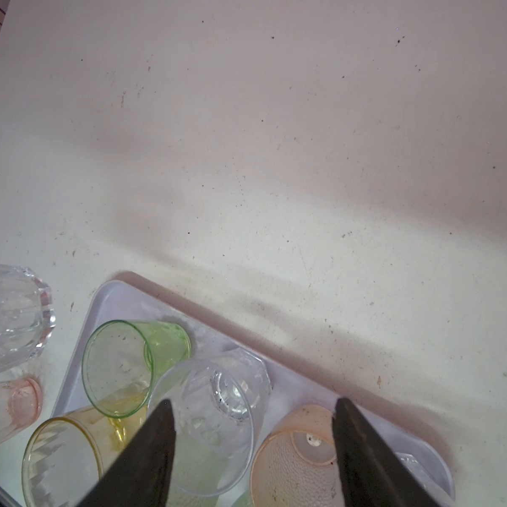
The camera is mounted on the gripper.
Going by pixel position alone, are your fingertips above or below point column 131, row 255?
The fingertips appear below point column 131, row 255 in the frame.
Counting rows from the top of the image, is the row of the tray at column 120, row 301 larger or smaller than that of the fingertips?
The row number is smaller for the tray at column 120, row 301.
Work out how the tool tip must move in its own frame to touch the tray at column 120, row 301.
It's 16 cm left, 11 cm down and 21 cm forward in the gripper's frame.
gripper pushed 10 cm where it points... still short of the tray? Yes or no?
Yes.
